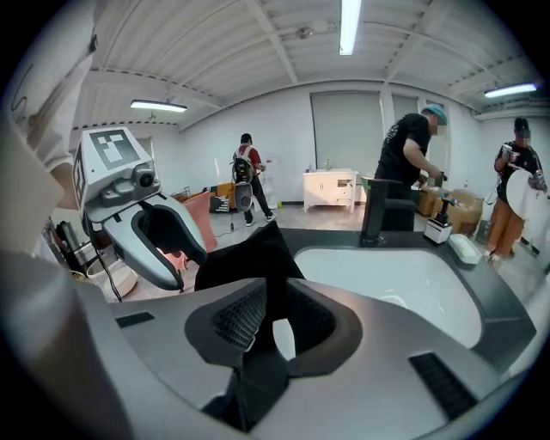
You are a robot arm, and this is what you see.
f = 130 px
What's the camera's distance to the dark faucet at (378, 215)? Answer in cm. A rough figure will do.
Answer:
31 centimetres
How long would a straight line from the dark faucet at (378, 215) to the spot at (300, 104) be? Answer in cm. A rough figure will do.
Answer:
309 centimetres
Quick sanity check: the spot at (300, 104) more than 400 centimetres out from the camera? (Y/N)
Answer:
N
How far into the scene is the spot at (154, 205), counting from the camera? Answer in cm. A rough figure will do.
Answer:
13 centimetres
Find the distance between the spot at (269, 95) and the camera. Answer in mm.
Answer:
2358 millimetres
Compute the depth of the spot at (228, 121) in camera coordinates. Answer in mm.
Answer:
2879 millimetres
